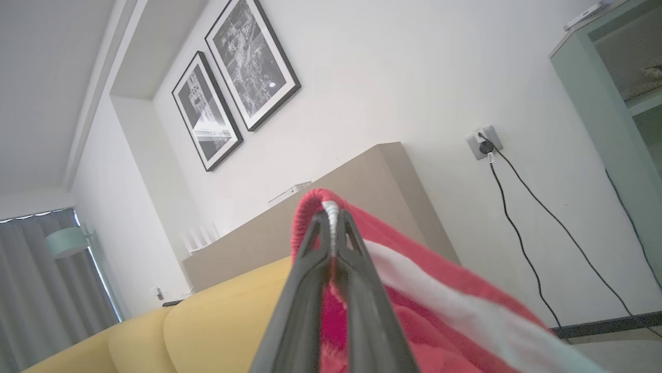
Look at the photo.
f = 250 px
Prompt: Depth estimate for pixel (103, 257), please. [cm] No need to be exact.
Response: Roughly 250 cm

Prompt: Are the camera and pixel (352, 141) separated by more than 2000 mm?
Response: Nope

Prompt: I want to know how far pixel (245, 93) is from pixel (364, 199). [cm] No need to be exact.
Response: Roughly 92 cm

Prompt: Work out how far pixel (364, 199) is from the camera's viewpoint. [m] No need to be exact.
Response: Roughly 0.86 m

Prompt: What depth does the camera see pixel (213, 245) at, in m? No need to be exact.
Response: Roughly 1.41 m

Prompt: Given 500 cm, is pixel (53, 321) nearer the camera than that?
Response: Yep

